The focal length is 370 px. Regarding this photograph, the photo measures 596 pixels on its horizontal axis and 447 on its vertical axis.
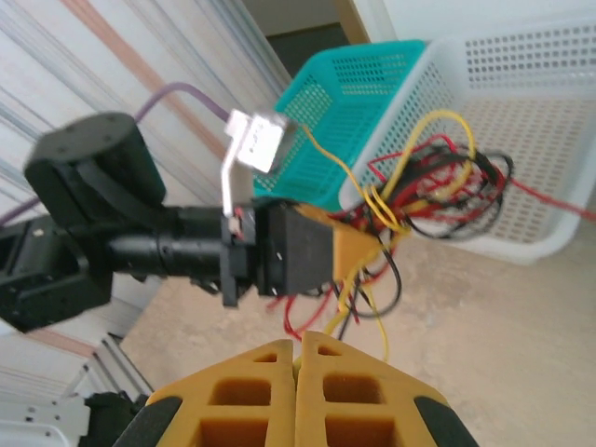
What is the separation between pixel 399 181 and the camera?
250mm

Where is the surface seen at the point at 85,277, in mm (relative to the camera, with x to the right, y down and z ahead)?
(-147, 40, 254)

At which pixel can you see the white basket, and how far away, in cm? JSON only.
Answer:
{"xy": [521, 103], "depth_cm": 54.4}

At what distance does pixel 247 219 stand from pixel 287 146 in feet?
0.204

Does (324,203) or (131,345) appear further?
(131,345)

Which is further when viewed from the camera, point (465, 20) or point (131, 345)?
point (131, 345)

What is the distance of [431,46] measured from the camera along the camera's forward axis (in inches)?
22.49

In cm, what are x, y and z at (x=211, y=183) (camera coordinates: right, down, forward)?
(-20.4, -9.1, 89.1)

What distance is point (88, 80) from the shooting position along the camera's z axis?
0.665 m

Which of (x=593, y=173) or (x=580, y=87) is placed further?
(x=580, y=87)

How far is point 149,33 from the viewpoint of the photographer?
71.8 cm

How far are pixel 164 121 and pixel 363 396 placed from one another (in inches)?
31.57

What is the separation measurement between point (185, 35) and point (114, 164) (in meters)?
0.662

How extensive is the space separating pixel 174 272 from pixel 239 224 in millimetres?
76

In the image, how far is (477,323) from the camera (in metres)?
0.420

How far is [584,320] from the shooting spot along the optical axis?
37.0 centimetres

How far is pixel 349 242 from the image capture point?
23.8cm

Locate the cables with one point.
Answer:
(438,178)

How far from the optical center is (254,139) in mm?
242
